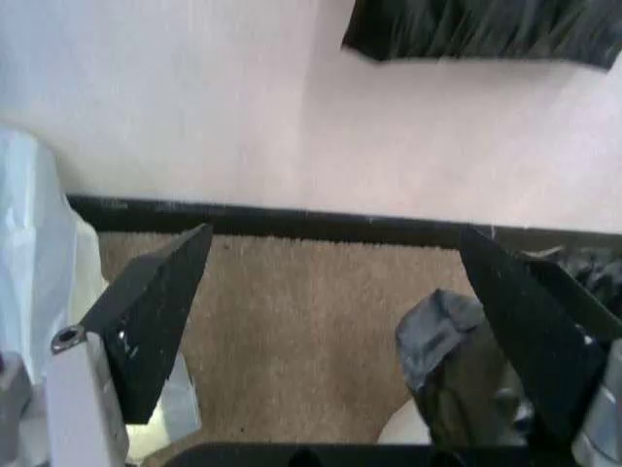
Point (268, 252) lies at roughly 0.492 m from the camera.
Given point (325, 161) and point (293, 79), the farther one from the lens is point (325, 161).
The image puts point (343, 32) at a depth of 0.297 m.
